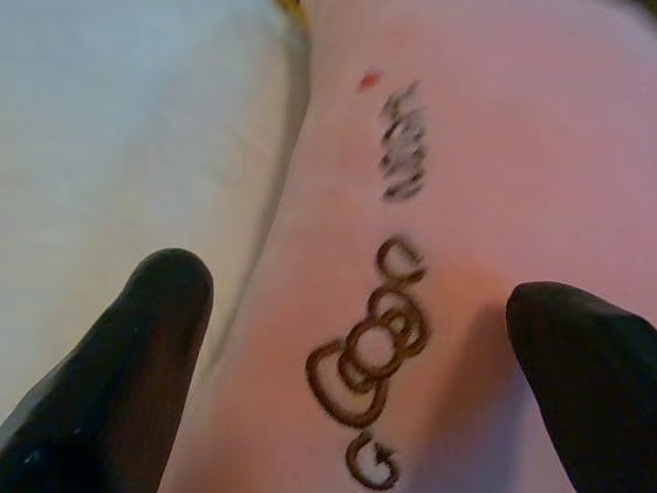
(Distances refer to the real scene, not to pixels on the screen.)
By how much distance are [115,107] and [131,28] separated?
0.264 ft

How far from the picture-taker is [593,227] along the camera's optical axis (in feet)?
0.418

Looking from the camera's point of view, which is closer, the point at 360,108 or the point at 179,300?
the point at 179,300

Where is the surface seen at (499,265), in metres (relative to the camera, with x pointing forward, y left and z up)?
(0.117, -0.042, -0.005)

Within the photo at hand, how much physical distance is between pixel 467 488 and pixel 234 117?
0.856ft

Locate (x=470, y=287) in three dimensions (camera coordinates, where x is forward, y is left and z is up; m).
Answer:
(0.113, -0.033, -0.010)

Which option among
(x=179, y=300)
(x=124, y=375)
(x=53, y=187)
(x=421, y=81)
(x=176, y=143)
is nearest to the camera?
(x=124, y=375)

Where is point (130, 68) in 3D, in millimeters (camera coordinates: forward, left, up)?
(288, 120, 108)

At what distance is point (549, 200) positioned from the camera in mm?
130

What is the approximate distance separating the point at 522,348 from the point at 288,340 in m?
0.053

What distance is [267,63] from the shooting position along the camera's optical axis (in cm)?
35.6

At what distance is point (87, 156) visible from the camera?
0.236m

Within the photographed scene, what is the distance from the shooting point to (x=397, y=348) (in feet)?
0.352

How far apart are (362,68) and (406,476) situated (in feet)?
0.486

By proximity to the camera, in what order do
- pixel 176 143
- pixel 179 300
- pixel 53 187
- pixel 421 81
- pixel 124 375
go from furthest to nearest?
pixel 176 143 → pixel 53 187 → pixel 421 81 → pixel 179 300 → pixel 124 375

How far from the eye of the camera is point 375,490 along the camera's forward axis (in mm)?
98

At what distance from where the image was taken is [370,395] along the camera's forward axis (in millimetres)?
104

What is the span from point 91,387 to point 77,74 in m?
0.260

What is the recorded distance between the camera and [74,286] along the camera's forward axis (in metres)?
0.195

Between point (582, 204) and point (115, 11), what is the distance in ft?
1.029

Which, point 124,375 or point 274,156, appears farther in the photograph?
point 274,156

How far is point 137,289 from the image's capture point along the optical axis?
0.266ft

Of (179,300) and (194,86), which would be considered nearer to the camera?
(179,300)
